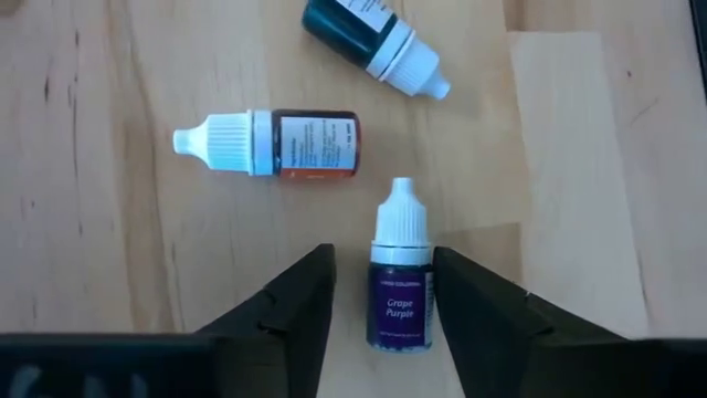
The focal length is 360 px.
To swap the white cap @ (x=229, y=142) and the purple bottle @ (x=401, y=294), which way should someone at the camera slide the purple bottle @ (x=401, y=294), right or left? left
For an arm entering from the right edge of the camera's view, which of the white cap @ (x=229, y=142) or the purple bottle @ (x=401, y=294) is first in line? the purple bottle
Which of the white cap @ (x=229, y=142) or the purple bottle @ (x=401, y=294) survives longer if the picture is cropped downward from its top? the purple bottle
